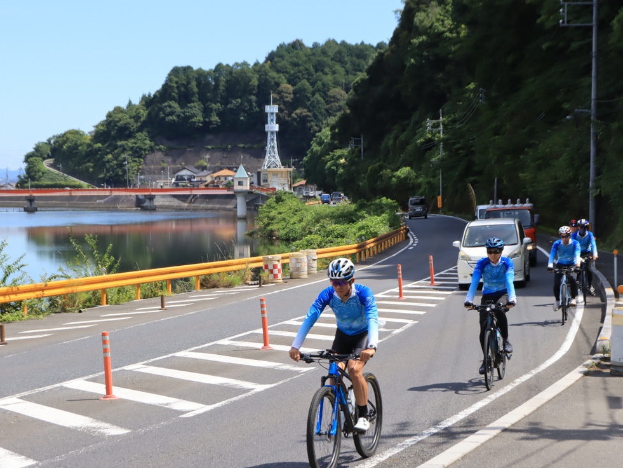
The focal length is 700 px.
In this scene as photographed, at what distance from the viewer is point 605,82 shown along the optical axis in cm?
3353

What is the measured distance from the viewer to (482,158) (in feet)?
173

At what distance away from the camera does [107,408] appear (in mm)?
8417

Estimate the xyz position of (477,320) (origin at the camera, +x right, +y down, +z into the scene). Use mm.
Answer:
(3505, 1816, 14934)

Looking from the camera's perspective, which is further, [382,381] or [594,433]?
[382,381]

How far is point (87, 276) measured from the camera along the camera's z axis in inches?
827

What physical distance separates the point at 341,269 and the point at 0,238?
230 ft

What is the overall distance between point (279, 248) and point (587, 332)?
43045 millimetres

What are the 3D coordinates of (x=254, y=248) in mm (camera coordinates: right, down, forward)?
(-4884, 1291, 60653)

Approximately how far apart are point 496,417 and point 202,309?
11.1 metres

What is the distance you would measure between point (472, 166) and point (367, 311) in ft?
190

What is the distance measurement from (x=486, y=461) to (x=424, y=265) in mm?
22637

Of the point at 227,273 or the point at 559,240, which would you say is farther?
the point at 227,273

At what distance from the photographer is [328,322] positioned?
51.0 feet

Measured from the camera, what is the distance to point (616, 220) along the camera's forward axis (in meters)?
32.4

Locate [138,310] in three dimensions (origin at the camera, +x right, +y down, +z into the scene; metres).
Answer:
(-4.50, 1.99, 18.12)

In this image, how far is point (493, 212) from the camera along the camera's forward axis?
2748 centimetres

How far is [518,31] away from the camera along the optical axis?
144 ft

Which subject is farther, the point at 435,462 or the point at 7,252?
the point at 7,252

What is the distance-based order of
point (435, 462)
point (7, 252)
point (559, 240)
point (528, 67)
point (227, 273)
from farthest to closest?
point (7, 252) > point (528, 67) > point (227, 273) > point (559, 240) > point (435, 462)

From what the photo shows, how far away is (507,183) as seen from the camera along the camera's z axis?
48.6m

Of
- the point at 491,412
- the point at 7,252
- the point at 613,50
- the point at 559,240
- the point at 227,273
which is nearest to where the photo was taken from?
the point at 491,412

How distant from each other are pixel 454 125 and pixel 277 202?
72.8ft
